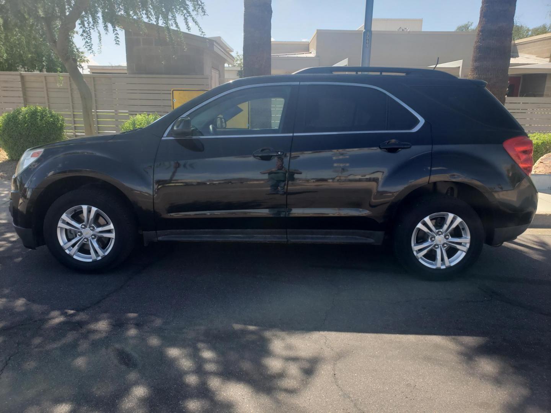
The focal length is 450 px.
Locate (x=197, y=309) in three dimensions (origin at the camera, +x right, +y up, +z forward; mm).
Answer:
(-665, -877, 3846)

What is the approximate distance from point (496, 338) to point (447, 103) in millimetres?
2222

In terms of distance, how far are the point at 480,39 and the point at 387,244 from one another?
15.4 ft

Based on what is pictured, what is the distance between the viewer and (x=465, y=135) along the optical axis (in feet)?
14.1

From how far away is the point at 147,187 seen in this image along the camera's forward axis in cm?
432

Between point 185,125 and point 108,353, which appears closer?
point 108,353

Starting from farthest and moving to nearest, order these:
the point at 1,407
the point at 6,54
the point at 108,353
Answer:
the point at 6,54, the point at 108,353, the point at 1,407

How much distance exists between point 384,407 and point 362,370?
1.23 feet

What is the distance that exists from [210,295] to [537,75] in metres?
20.5

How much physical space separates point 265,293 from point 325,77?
2.18m

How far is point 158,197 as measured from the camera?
434cm

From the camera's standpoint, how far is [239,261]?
4.96 metres

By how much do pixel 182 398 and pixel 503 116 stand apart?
382 centimetres

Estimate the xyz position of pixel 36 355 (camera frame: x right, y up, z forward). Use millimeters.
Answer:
(-1650, -1031, 3115)

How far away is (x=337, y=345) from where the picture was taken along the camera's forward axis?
3307 millimetres

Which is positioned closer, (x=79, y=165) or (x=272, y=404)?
(x=272, y=404)

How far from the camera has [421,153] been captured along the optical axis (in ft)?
14.0

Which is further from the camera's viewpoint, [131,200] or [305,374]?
[131,200]

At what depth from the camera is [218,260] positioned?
4984 millimetres

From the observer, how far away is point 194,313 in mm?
3760

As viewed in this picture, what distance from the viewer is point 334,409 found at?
2.61m

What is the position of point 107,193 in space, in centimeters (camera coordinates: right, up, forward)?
(-166, 13, 447)

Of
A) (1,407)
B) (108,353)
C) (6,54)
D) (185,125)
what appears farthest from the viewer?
(6,54)
